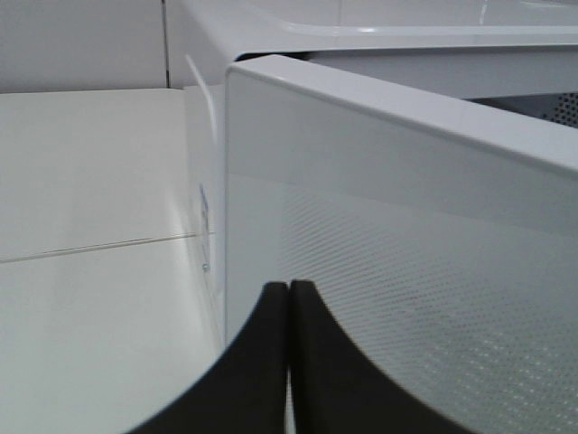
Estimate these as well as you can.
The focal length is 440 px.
Say which is nearer to the lens: the spot at pixel [389, 421] or the spot at pixel [291, 136].
1: the spot at pixel [291, 136]
2: the spot at pixel [389, 421]
-> 2
depth check: the spot at pixel [74, 182] beyond the spot at pixel [239, 230]?
1: No
2: Yes
-> 2
Compared with the spot at pixel [168, 176], is the spot at pixel [293, 85] farther from the camera?
1: Yes
2: No
-> 2
What is the distance between the spot at pixel [291, 136] and the spot at pixel [74, 182], measured point to point?
1: 1.115 metres
2: 0.527 metres
3: 2.361 metres
-> 2
Estimate the distance between the camera and the spot at pixel [101, 94].
1: 0.923 metres
2: 2.889 metres
3: 1.633 metres
-> 1
How much distance lies between the spot at pixel [101, 94] and the spot at pixel [389, 421], point to point?
1: 0.127 metres
2: 0.979 metres
3: 0.251 metres
4: 0.496 metres
-> 2
How distant is the spot at pixel [168, 176] from the spot at pixel [293, 85]?
1: 0.136 metres
2: 0.260 metres
3: 0.497 metres
-> 3
